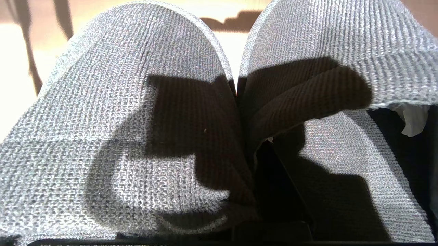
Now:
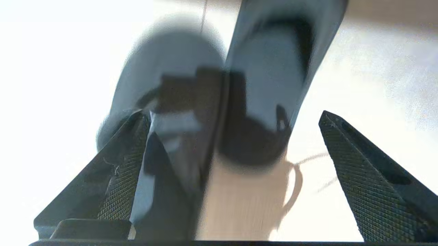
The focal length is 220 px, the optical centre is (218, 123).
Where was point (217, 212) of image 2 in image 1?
[246, 23]
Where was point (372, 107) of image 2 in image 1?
out of view
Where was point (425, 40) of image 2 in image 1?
out of view
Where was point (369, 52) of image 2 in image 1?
out of view
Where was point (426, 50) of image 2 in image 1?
out of view
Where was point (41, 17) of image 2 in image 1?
out of view
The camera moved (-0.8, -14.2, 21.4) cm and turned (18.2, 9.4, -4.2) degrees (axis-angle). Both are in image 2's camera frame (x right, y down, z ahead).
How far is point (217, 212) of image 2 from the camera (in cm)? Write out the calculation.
In image 1: (246, 23)
Lens distortion: small
Corrected for the turn = (246, 23) rotated by (-18.2, -9.4, 4.2) degrees = (213, 100)
Disparity in y = 100 - 212 = -112 px
Pixels from centre = 100 - 123 = -23 px
Depth = (focal length * move down - pixels from centre * move ahead) / disparity = (220 * (-14.2) - (-23) * 21.4) / (-112) = (-3124 - (-492.2)) / (-112) = -2631.8 / (-112) = 23.5 cm
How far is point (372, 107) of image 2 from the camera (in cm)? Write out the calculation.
In image 1: out of view, so can't triangulate
Depth by eye: about 24.7 cm
